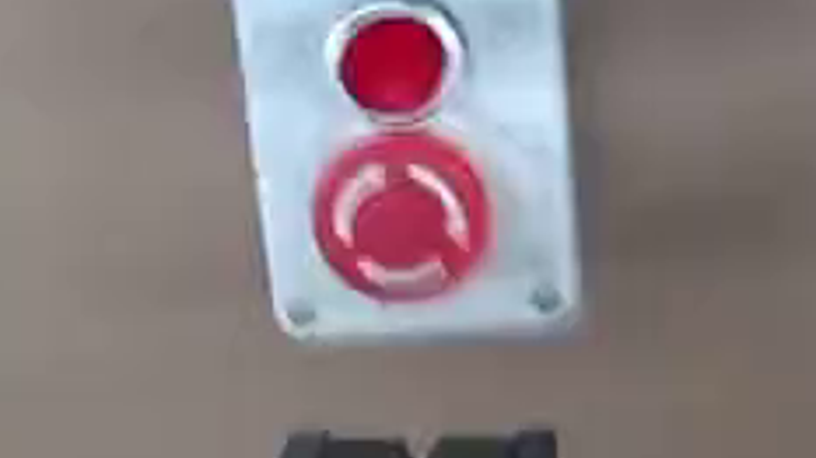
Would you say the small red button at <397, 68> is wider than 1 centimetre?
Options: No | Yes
Yes
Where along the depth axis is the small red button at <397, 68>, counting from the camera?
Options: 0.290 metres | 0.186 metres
0.290 metres
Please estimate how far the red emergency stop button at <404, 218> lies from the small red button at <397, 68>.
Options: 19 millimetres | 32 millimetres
32 millimetres
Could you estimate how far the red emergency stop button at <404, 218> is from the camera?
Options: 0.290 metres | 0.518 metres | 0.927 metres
0.290 metres
